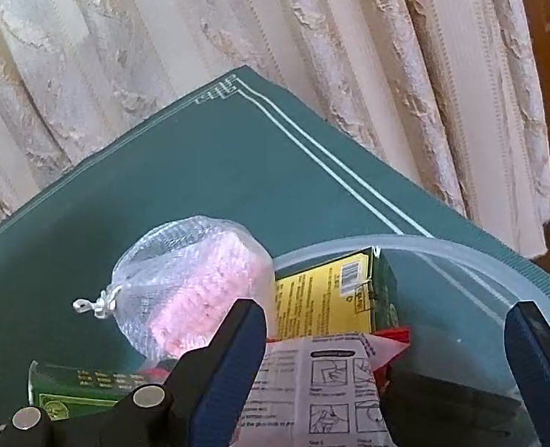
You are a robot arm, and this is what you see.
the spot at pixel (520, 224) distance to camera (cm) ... 86.5
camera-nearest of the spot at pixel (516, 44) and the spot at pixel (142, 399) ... spot at pixel (142, 399)
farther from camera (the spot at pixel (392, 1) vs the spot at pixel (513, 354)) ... spot at pixel (392, 1)
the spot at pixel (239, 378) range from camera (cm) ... 10.0
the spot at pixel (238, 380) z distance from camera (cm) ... 9.9
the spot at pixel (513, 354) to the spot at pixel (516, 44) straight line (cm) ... 82.7
